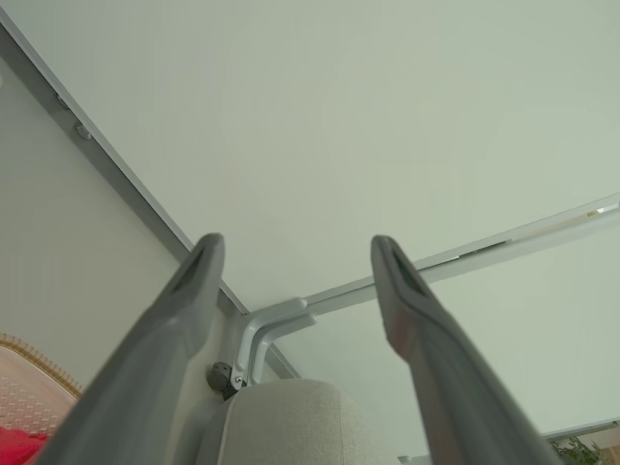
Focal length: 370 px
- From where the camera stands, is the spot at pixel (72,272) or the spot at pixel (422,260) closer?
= spot at pixel (72,272)
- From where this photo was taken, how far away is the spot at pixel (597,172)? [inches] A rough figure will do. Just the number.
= 29
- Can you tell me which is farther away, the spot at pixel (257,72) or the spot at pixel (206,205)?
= spot at pixel (206,205)
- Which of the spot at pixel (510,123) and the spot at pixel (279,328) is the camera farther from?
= spot at pixel (279,328)
